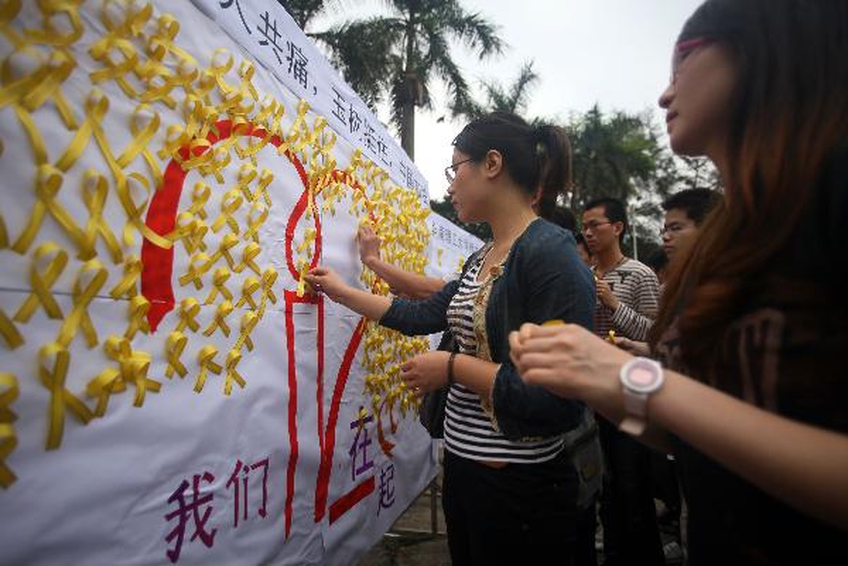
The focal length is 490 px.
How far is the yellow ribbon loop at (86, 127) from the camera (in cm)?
79.9
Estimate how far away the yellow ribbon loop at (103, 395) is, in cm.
81.9
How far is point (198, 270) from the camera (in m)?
1.03
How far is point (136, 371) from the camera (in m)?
0.87
